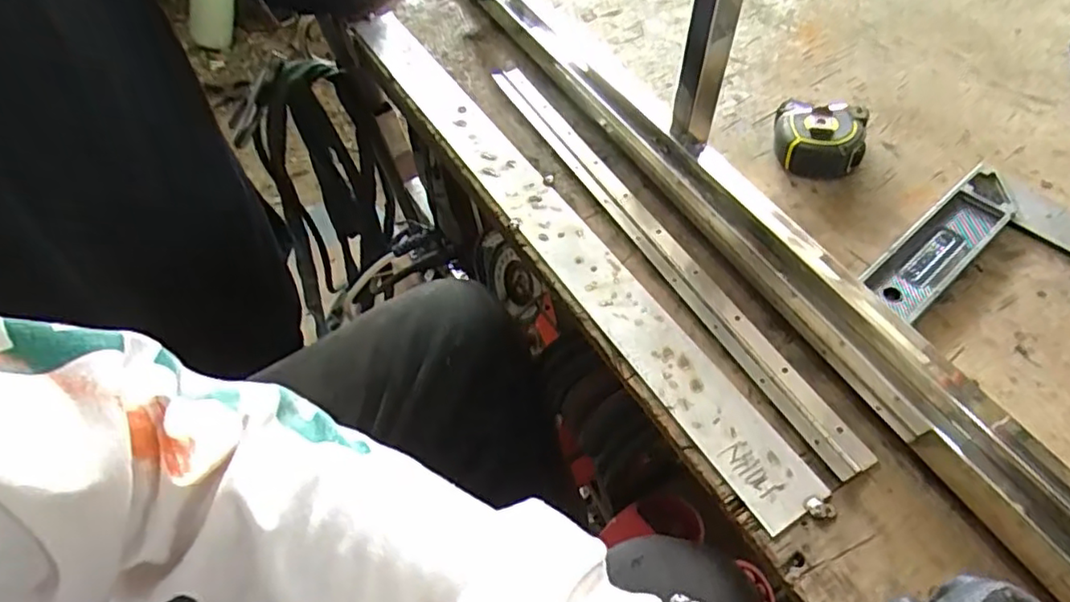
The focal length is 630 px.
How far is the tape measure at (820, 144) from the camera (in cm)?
53.3
